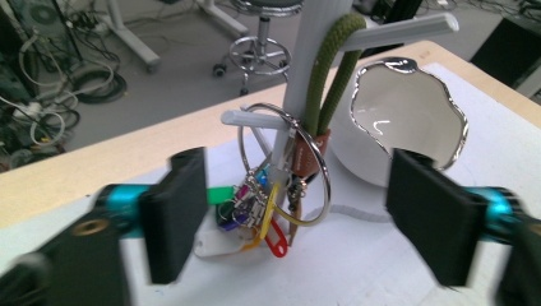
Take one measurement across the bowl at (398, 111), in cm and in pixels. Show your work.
Real size ≈ 13.2 cm
Edge pixels: (371, 183), (427, 72)
Size in the image = √((427 - 371)² + (183 - 72)²) = 124 px
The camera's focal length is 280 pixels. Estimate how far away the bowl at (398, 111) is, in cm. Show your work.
Depth = focal length · real size / size in the image = 280 · 13.2 / 124 = 29.8 cm
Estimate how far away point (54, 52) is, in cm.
123.6
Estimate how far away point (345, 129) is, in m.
0.253
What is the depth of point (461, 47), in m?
2.065
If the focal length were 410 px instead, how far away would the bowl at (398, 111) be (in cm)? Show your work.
Depth = focal length · real size / size in the image = 410 · 13.2 / 124 = 43.6 cm
